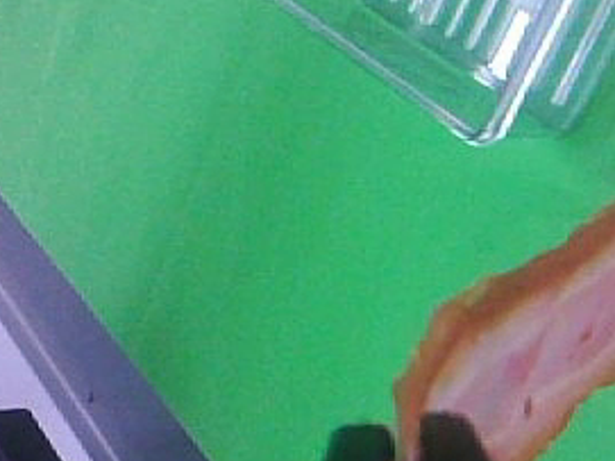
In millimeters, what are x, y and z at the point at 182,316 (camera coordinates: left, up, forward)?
(56, -39, 521)

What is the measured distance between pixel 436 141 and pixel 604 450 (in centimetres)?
12.7

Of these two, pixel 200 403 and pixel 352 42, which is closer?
pixel 352 42

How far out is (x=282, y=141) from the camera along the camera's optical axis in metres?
0.478

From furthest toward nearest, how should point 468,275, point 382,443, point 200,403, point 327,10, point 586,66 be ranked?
point 200,403, point 327,10, point 468,275, point 586,66, point 382,443

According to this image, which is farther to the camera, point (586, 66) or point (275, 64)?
point (275, 64)

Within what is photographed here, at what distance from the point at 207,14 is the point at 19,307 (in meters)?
0.792

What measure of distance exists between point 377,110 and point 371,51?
42mm

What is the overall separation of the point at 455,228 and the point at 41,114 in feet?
0.956

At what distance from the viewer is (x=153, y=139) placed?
0.543m

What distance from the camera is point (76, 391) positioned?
1.165 m

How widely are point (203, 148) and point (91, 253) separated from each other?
0.320ft

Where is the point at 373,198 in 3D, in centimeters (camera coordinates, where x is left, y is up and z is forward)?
(-2.6, 1.2, 43.8)

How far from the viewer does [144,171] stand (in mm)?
548

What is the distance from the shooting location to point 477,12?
0.405 metres

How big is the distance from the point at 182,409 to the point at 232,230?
0.086m

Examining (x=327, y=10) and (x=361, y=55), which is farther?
(x=327, y=10)

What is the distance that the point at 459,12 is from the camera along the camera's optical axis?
411mm

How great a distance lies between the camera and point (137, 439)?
1.134 metres

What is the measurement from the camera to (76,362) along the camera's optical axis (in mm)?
1197

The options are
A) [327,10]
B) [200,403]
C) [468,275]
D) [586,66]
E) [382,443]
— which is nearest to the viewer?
[382,443]

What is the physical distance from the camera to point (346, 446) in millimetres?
111

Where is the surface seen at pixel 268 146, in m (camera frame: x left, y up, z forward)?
(0.016, 0.036, 0.483)
